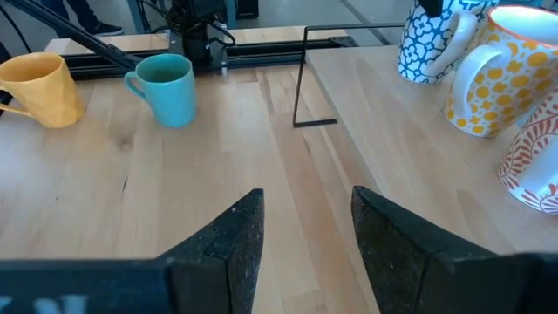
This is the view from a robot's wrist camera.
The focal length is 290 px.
Suppose a detector swapped the horizontal pixel positions of the patterned mug seen at (527, 170) and the blue-patterned mug seen at (437, 37), with x growing rightward. Would the x-value it gives the patterned mug seen at (527, 170) be too small or too large? Format: JSON Answer: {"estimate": "too small"}
Is the gripper's right side, from the camera's view, the side facing the blue-patterned mug seen at (437, 37)? Format: JSON Answer: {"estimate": "yes"}
